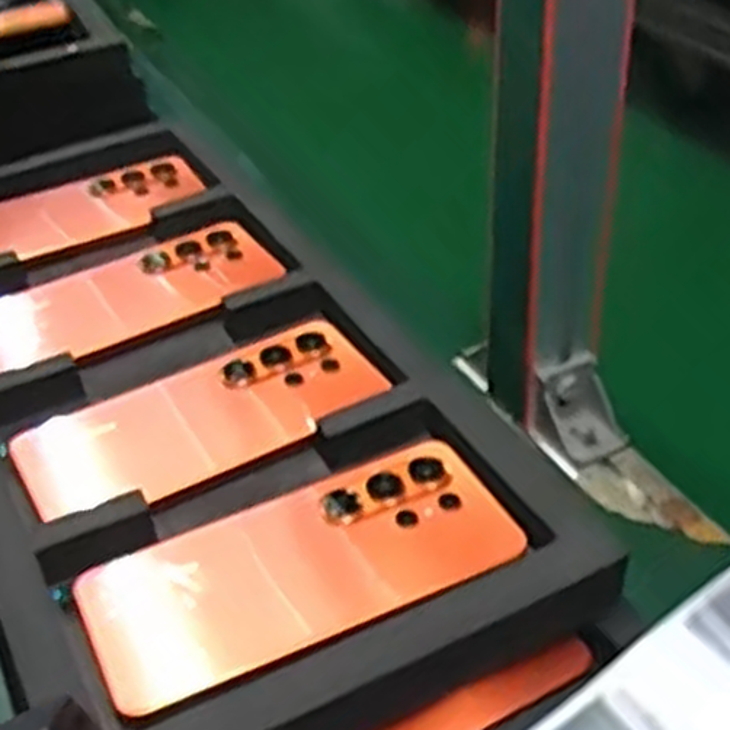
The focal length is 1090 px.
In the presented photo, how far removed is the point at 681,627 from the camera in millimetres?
308

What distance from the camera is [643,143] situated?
139.4 centimetres

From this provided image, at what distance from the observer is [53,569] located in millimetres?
431

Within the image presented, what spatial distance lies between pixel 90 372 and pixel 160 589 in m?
0.156

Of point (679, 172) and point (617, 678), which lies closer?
point (617, 678)

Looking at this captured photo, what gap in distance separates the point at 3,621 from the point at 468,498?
0.637 ft

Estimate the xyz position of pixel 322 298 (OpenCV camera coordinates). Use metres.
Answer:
(-0.023, -0.035, 0.571)

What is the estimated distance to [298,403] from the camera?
1.705 ft

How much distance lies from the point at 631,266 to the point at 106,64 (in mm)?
914

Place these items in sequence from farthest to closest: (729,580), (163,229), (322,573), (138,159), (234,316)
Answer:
(138,159) > (163,229) > (234,316) > (322,573) > (729,580)

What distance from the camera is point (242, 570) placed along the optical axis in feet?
1.413

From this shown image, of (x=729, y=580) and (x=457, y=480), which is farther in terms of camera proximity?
(x=457, y=480)

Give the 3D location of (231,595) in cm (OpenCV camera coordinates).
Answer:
(-5.2, 9.0, 42.0)

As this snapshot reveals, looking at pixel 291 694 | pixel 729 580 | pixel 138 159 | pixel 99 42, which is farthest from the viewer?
pixel 99 42

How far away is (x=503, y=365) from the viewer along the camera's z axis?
24.17 inches

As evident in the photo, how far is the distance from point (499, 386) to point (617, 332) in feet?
3.302

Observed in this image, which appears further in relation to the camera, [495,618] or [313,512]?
[313,512]

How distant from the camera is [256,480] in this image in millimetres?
475

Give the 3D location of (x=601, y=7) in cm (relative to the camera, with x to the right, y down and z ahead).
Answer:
(10.3, -15.6, 48.8)

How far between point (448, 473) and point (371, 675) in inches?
4.55

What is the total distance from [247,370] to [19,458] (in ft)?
0.378

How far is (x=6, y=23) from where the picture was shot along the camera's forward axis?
0.782 metres

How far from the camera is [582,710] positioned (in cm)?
29.5
